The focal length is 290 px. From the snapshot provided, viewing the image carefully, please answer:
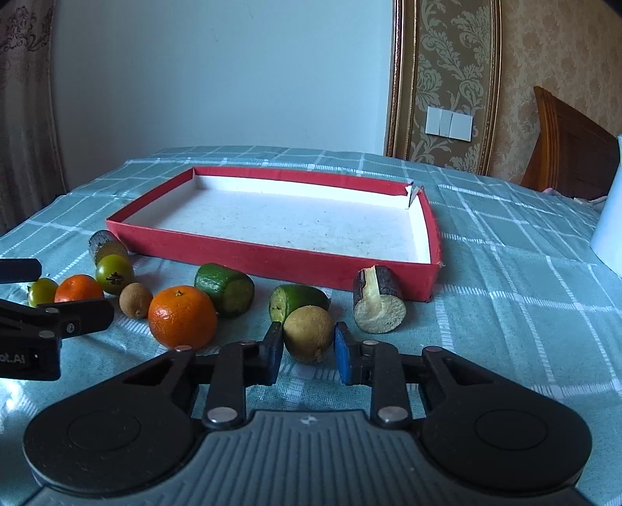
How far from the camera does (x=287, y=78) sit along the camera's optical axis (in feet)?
2.541

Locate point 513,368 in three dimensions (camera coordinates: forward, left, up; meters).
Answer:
(0.153, -0.142, -0.075)

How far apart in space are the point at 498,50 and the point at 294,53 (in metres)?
0.699

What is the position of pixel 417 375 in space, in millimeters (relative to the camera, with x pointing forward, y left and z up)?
(83, -35, -37)

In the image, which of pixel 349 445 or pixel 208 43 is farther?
pixel 208 43

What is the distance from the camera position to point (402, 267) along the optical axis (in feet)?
0.656

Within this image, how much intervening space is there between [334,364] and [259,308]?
0.071 m

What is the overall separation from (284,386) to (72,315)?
12.1 centimetres

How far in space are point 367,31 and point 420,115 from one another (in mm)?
323

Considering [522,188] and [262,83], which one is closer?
[522,188]

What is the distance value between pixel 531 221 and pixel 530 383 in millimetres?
363

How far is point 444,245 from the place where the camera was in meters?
0.292

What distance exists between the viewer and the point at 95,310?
5.06 inches

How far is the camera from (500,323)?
0.628 feet

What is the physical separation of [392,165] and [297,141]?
16.30 inches

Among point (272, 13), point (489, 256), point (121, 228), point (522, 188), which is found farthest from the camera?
point (272, 13)

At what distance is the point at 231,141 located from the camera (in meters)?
0.877

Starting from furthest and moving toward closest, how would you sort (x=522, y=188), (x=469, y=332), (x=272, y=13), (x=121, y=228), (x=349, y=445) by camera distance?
(x=272, y=13), (x=522, y=188), (x=121, y=228), (x=469, y=332), (x=349, y=445)

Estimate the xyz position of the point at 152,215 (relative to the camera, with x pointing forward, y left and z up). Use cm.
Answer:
(31.7, 19.0, 5.4)

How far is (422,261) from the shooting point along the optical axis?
252 mm

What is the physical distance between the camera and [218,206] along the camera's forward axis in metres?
0.348

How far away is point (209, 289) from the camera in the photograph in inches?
7.31

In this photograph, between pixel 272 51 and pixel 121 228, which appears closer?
pixel 121 228
